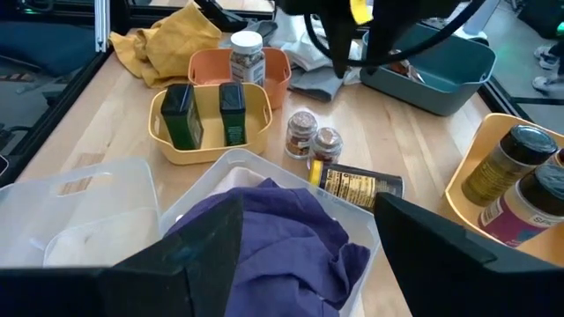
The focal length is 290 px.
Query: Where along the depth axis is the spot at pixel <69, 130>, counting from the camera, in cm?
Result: Roughly 42.2 centimetres from the viewpoint.
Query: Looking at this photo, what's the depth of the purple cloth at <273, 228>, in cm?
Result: 26.1 centimetres from the camera.
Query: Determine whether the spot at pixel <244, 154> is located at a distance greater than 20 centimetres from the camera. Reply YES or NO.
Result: YES
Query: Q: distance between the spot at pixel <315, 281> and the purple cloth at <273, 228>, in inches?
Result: approx 2.3 inches
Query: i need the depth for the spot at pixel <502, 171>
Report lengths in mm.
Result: Approximately 326 millimetres.
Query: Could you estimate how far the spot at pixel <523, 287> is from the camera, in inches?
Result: Looks like 1.9 inches.
